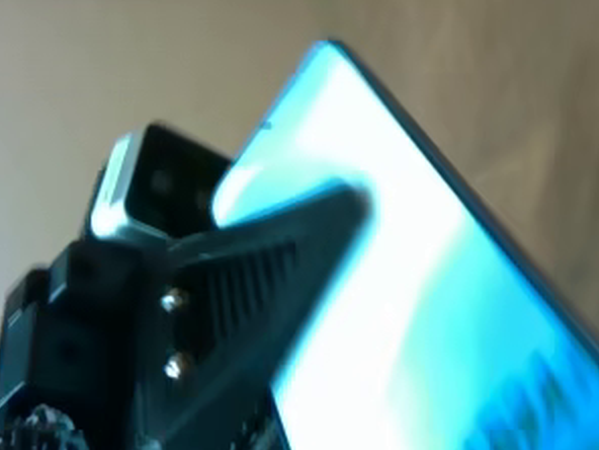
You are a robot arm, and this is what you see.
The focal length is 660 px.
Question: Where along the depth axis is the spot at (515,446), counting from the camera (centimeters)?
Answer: 11 centimeters.

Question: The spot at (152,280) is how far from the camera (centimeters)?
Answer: 19 centimeters.

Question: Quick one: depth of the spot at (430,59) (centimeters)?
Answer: 49 centimeters.

